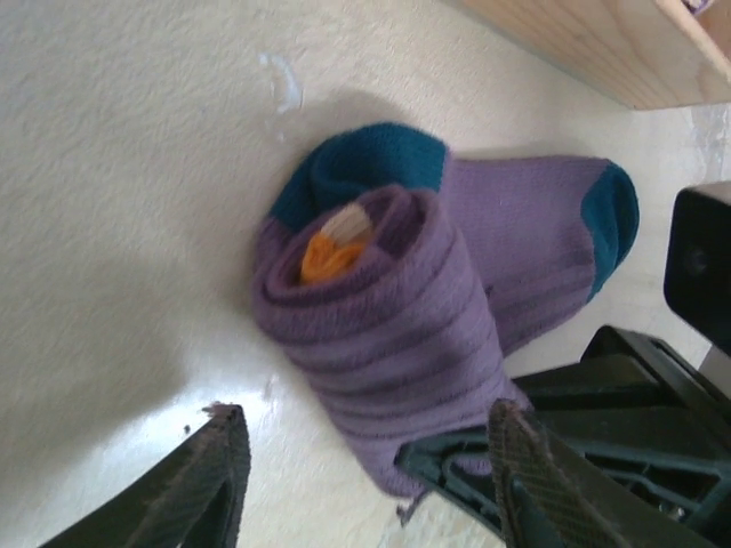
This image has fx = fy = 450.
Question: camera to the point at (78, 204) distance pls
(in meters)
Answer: approx. 0.088 m

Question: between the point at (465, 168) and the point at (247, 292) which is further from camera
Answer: the point at (465, 168)

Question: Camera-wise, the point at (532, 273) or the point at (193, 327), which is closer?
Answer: the point at (193, 327)

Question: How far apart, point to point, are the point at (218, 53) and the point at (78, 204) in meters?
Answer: approx. 0.045 m

